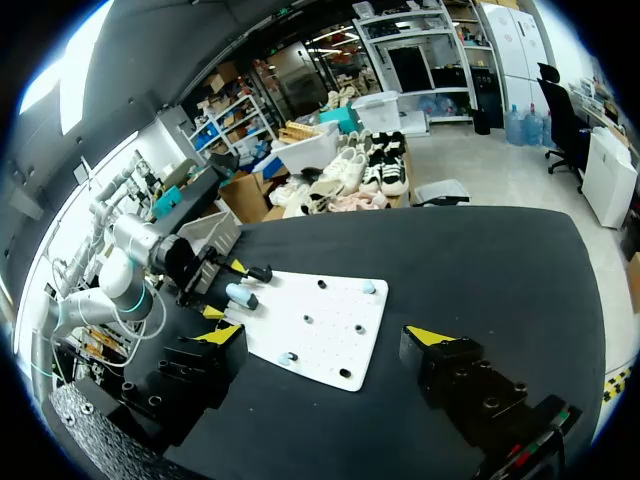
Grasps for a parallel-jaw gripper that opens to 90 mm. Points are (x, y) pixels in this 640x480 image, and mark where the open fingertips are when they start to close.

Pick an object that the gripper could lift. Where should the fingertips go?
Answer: [[366, 300], [374, 279]]

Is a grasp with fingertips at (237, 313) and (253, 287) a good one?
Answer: Yes

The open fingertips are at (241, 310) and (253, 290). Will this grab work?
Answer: Yes

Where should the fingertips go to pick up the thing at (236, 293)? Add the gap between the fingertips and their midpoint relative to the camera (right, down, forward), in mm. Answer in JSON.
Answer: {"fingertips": [[239, 310], [252, 289]], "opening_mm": 46, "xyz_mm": [-140, 87, 350]}

